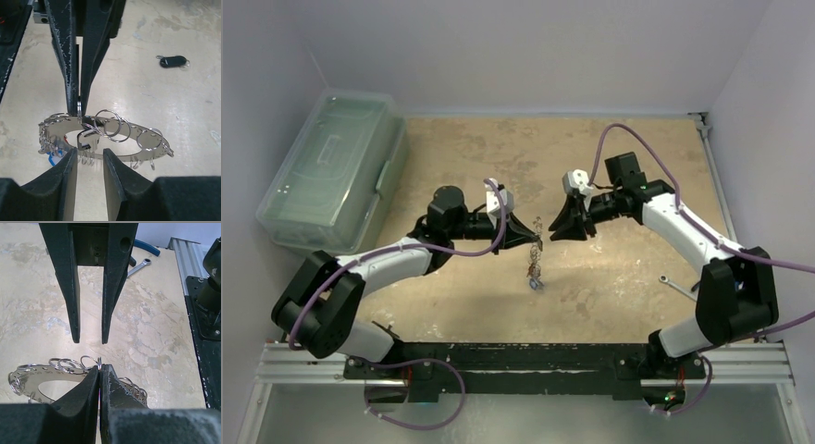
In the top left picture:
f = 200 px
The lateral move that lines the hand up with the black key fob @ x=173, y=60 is 15.3 cm to the right.
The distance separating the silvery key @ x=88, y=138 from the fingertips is 2.3 cm.
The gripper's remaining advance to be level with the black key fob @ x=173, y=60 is 24.2 cm.
